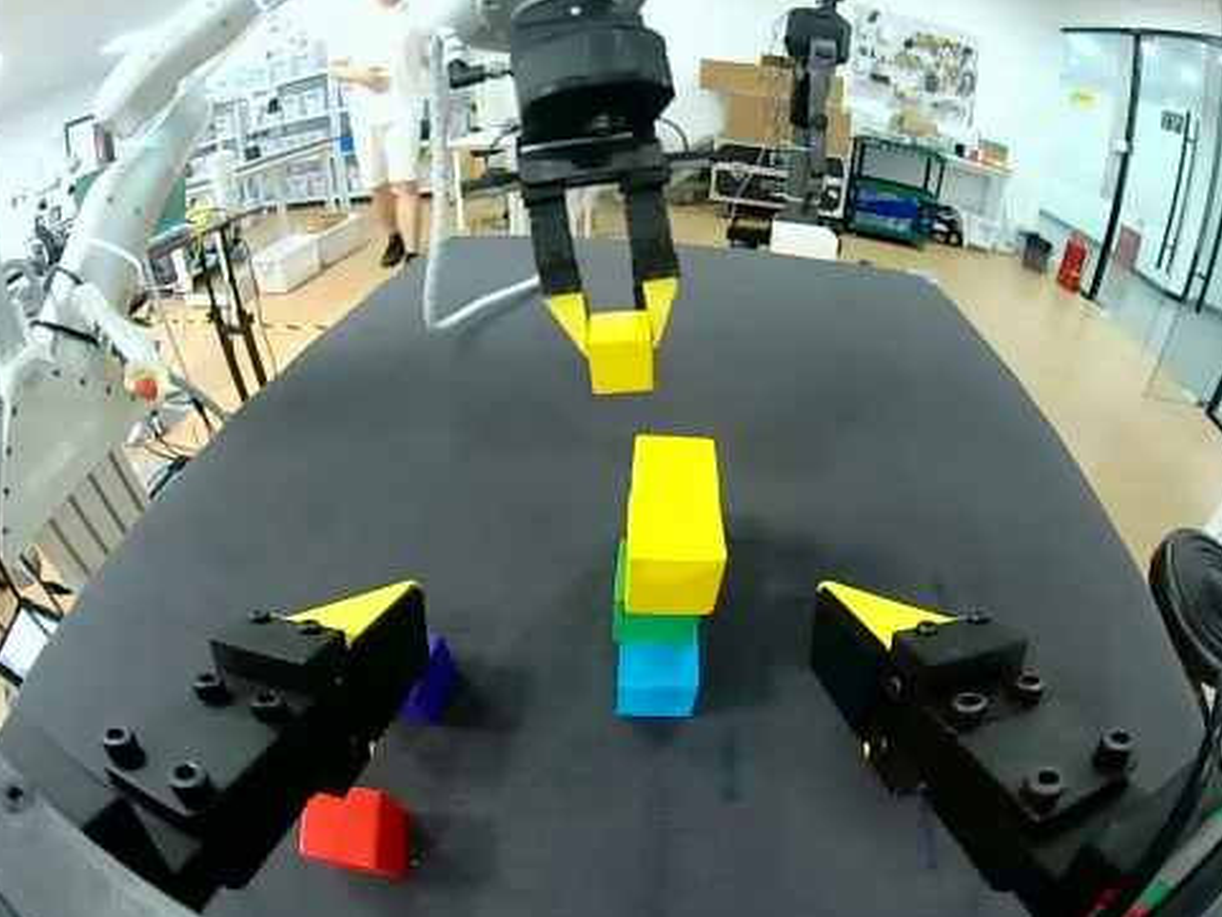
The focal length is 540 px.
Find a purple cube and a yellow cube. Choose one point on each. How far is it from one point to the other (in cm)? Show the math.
Purple cube: at (428, 699), depth ≈ 17.6 cm
Yellow cube: at (618, 334), depth ≈ 26.5 cm
Difference in the image plane ≈ 16.7 cm
Depth difference = 26.5 − 17.6 = 8.9 cm
Total distance = √(difference in the image plane² + depth difference²) = √(16.7² + 8.9²) = 18.9 cm
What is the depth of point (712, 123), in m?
3.86
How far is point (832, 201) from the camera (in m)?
3.56
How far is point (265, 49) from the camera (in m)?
3.37
